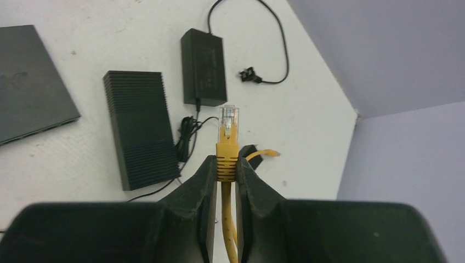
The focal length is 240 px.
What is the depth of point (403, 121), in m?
0.657
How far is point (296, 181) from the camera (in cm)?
49.4
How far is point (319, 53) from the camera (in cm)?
64.7
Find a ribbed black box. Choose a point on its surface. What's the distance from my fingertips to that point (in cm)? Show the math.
Where the fingertips would meet: at (225, 160), depth ≈ 14.9 cm
Ribbed black box: at (146, 150), depth ≈ 28.0 cm
Ahead = object depth - fingertip depth = 28.0 - 14.9 = 13.1 cm
Right of the fingertips ≈ -9.7 cm
Down from the fingertips ≈ 0.5 cm
Total distance = √(ahead² + right² + down²) = √(13.1² + (-9.7)² + 0.5²) = 16.3 cm
